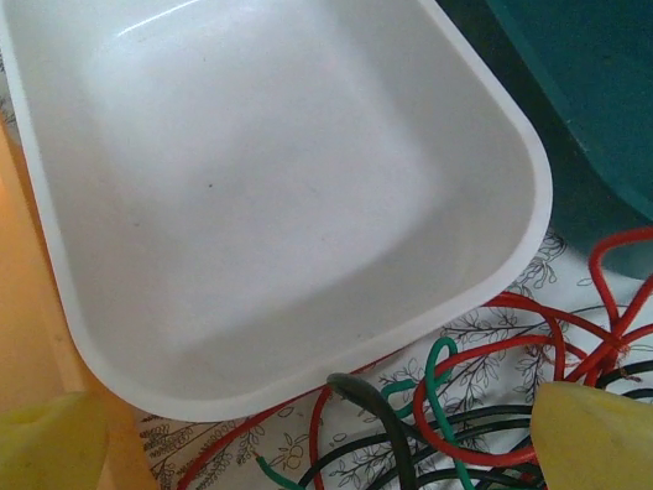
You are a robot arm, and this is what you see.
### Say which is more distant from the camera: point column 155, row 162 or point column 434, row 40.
point column 155, row 162

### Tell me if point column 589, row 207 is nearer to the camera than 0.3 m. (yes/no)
yes

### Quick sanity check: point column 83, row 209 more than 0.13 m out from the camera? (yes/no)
yes

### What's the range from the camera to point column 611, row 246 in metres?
0.175 m

